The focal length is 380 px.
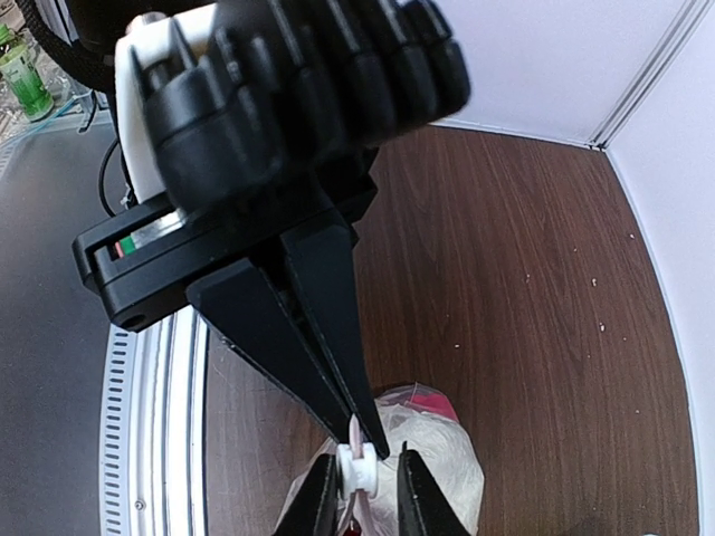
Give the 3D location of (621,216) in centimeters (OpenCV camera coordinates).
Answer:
(47.1, -9.0, 57.7)

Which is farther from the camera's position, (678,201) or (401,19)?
(678,201)

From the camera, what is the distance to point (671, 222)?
51.9 cm

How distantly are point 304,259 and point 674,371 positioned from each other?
0.65m

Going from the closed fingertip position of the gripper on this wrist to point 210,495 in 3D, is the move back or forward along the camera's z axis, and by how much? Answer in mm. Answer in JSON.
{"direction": "forward", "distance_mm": 233}

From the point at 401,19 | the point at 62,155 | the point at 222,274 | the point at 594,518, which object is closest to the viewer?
the point at 401,19

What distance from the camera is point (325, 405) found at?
10.3 centimetres

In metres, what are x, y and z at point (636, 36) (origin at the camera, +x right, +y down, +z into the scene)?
(0.481, -0.404, 0.460)

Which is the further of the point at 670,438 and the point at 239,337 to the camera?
the point at 670,438

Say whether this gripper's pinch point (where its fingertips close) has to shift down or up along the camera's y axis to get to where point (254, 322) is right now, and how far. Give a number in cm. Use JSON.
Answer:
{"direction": "up", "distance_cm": 4.0}

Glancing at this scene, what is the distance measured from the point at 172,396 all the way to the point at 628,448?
1.929 feet

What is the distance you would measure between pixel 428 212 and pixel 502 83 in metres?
0.29

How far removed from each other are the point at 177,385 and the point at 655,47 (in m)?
0.92

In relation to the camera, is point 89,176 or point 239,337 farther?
point 89,176

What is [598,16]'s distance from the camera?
438 millimetres

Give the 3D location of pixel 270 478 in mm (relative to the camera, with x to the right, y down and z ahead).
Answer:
(-96, 221, 343)

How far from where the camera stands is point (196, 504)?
31.7cm

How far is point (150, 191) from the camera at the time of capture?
91 millimetres

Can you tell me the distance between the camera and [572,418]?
1.339ft

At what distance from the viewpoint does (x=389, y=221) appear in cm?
49.9

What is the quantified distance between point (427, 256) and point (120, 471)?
1.496ft

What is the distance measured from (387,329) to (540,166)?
0.40 m

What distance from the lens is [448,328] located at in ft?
1.45

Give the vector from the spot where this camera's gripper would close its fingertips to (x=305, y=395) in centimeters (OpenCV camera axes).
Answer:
(-1.8, -1.8, 0.9)

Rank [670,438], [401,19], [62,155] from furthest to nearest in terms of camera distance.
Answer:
[62,155], [670,438], [401,19]

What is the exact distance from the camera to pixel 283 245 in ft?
0.33

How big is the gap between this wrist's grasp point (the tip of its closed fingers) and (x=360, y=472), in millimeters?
9
